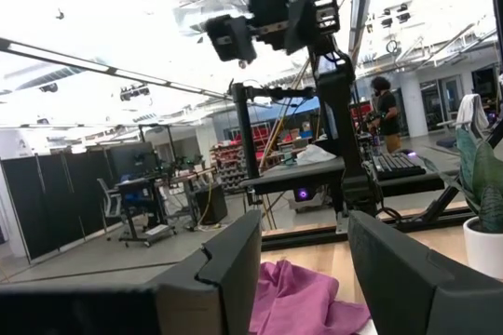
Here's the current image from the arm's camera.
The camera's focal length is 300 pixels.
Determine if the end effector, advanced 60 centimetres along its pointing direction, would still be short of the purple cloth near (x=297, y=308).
No.
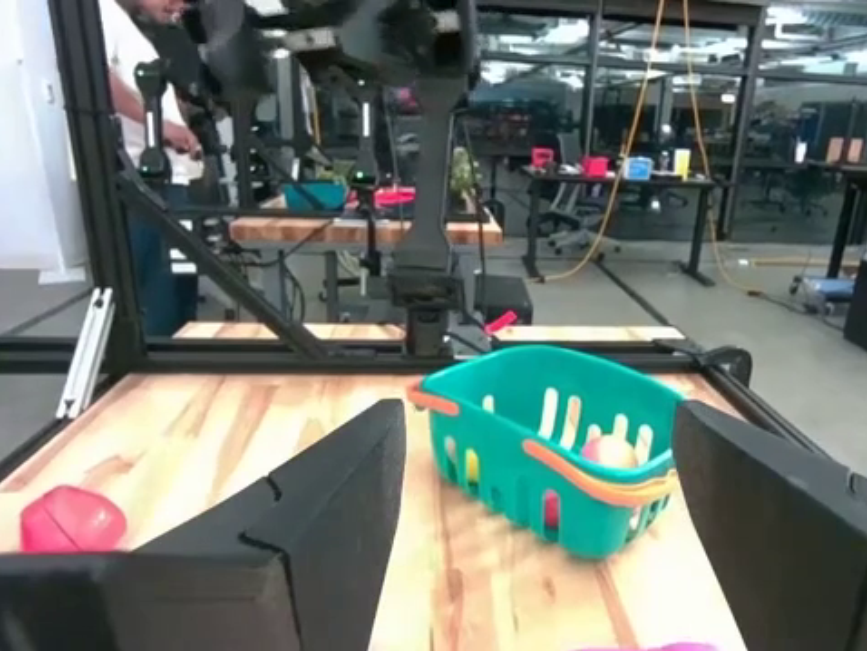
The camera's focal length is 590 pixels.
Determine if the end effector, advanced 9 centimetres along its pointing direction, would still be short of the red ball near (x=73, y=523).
Yes.
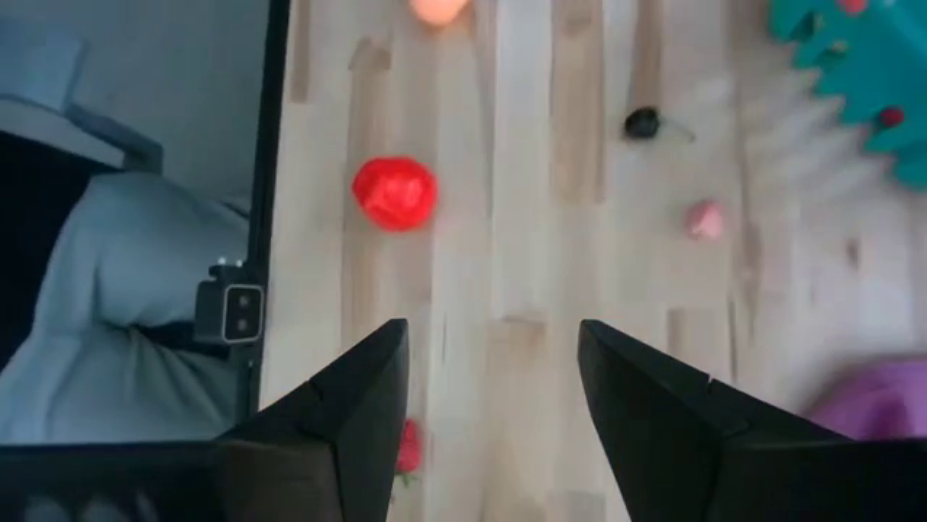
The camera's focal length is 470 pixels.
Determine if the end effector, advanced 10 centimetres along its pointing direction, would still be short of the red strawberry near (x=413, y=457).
Yes.
